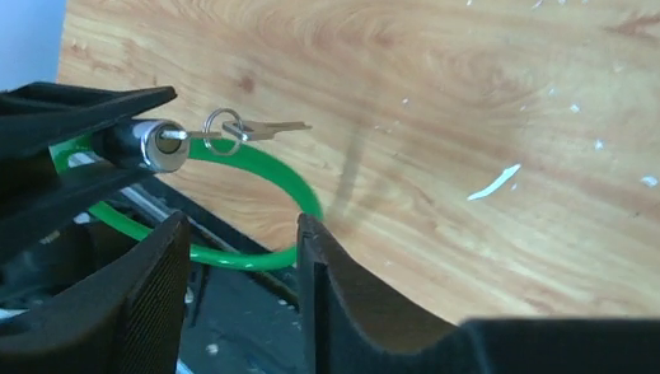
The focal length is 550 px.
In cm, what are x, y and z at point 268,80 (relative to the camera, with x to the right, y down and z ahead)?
(-4.7, -8.1, 41.2)

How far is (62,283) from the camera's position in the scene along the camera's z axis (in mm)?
415

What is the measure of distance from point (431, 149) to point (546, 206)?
0.232 ft

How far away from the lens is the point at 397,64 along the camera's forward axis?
0.342 meters

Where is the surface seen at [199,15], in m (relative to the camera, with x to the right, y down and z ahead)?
(-0.114, -0.149, 0.459)

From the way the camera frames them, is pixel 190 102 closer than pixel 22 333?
No

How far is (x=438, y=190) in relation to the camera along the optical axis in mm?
331

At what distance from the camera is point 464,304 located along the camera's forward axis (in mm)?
326

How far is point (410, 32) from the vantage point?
1.098 ft

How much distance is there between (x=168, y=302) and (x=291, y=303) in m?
0.307

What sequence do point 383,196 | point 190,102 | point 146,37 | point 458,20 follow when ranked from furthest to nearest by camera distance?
point 146,37
point 190,102
point 383,196
point 458,20

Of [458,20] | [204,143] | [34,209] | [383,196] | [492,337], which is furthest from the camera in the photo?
[383,196]

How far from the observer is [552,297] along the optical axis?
29.6cm

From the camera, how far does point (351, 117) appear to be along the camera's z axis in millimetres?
367

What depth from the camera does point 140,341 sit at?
0.090 metres

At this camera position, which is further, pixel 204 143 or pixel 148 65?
pixel 148 65

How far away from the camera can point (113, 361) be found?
74 mm

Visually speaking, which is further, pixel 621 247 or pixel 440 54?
pixel 440 54

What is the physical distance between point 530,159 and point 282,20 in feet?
0.665

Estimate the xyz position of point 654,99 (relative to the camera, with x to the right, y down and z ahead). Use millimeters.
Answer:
(145, -40, 262)

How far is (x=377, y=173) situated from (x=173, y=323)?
0.812 ft

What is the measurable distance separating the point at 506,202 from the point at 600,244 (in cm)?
4.8

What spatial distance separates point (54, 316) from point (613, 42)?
27.4 centimetres
